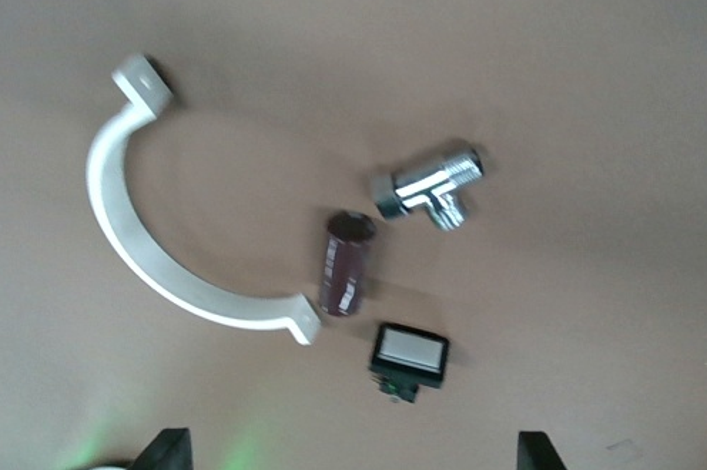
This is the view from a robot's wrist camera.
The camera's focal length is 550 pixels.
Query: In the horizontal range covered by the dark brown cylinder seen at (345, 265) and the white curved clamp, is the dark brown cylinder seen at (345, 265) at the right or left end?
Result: right
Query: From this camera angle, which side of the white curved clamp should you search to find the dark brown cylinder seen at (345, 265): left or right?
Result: right
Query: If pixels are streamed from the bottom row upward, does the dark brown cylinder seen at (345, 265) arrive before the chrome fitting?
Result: yes
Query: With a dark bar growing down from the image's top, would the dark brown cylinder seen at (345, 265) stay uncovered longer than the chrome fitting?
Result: yes
